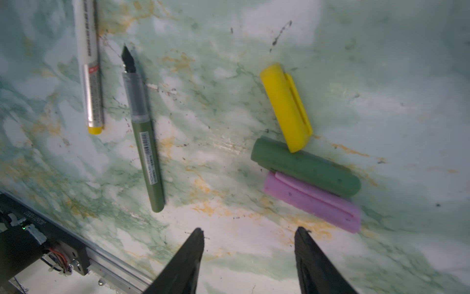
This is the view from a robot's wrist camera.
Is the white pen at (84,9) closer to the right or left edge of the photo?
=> left
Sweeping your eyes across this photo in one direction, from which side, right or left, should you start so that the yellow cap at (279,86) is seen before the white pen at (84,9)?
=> right
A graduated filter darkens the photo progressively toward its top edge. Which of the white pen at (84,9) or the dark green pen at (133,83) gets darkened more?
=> the white pen
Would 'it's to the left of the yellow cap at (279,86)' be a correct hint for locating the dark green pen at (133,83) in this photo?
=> yes
